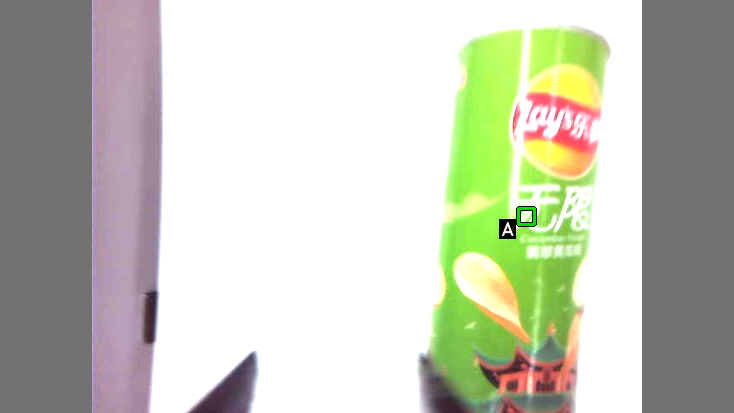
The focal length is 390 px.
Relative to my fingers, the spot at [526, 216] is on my right.
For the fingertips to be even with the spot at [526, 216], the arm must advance 5.4 centimetres.
